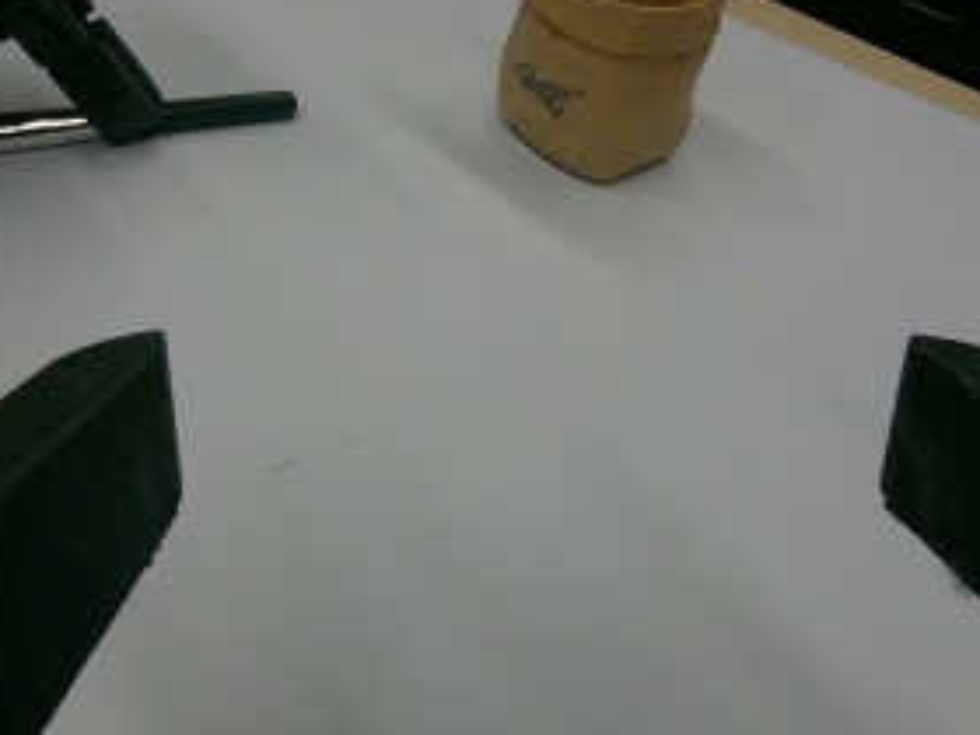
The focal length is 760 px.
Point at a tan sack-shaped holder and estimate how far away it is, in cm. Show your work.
Pixel: (607, 50)
Edges: (516, 25), (696, 82)
Apparent span = √((696 − 516)² + (82 − 25)²) = 189 px
Actual span ≈ 7.5 cm
Depth = focal length × actual span ÷ apparent span = 760 × 7.5 ÷ 189 = 30.2 cm
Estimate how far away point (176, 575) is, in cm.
18.7
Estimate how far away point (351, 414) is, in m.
0.226
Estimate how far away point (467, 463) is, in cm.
21.7
